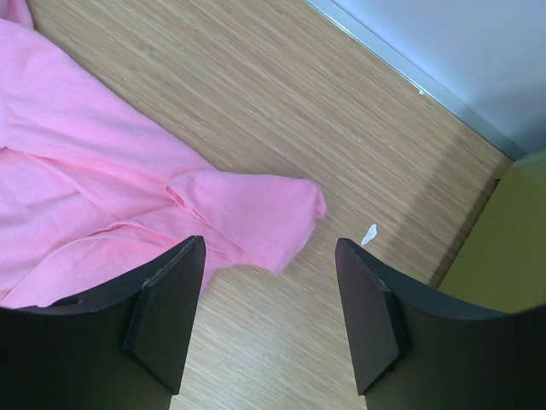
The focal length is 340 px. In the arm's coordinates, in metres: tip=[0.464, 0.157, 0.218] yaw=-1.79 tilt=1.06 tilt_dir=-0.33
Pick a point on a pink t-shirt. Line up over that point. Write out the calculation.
Pink t-shirt: at (103, 171)
Spot straight below the gripper: (235, 254)
Error right in the image ≈ -0.128 m
Error up in the image ≈ 0.076 m
Image right, in the arm's axes = (cos(yaw), sin(yaw)) = (cos(-1.79), sin(-1.79)) = (-0.217, -0.976)
Image up, in the arm's axes = (-sin(yaw), cos(yaw)) = (0.976, -0.217)
Move = error right × image right + error up × image up = -0.128 × (-0.217, -0.976) + 0.076 × (0.976, -0.217) = (0.102, 0.108) m
Goal = tip + move = (0.464, 0.157) + (0.102, 0.108) = (0.566, 0.265) m
Length of the move = √(0.102² + 0.108²) = 0.149 m
Lined up before moving (within 0.02 m)? 0.149 ≥ 0.02, so no
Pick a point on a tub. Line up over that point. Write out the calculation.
Tub: at (503, 248)
Spot straight below the gripper: (235, 254)
Error right in the image ≈ 0.237 m
Error up in the image ≈ 0.007 m
Image right, in the arm's axes = (cos(yaw), sin(yaw)) = (cos(-1.79), sin(-1.79)) = (-0.217, -0.976)
Image up, in the arm's axes = (-sin(yaw), cos(yaw)) = (0.976, -0.217)
Move = error right × image right + error up × image up = 0.237 × (-0.217, -0.976) + 0.007 × (0.976, -0.217) = (-0.045, -0.233) m
Goal = tip + move = (0.464, 0.157) + (-0.045, -0.233) = (0.419, -0.076) m
Length of the move = √((-0.045)² + (-0.233)²) = 0.237 m
Lined up before moving (within 0.02 m)? 0.237 ≥ 0.02, so no
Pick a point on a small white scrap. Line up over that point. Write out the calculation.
Small white scrap: at (368, 233)
Spot straight below the gripper: (235, 254)
Error right in the image ≈ 0.149 m
Error up in the image ≈ 0.025 m
Image right, in the arm's axes = (cos(yaw), sin(yaw)) = (cos(-1.79), sin(-1.79)) = (-0.217, -0.976)
Image up, in the arm's axes = (-sin(yaw), cos(yaw)) = (0.976, -0.217)
Move = error right × image right + error up × image up = 0.149 × (-0.217, -0.976) + 0.025 × (0.976, -0.217) = (-0.008, -0.151) m
Goal = tip + move = (0.464, 0.157) + (-0.008, -0.151) = (0.456, 0.006) m
Length of the move = √((-0.008)² + (-0.151)²) = 0.151 m
Lined up before moving (within 0.02 m)? 0.151 ≥ 0.02, so no
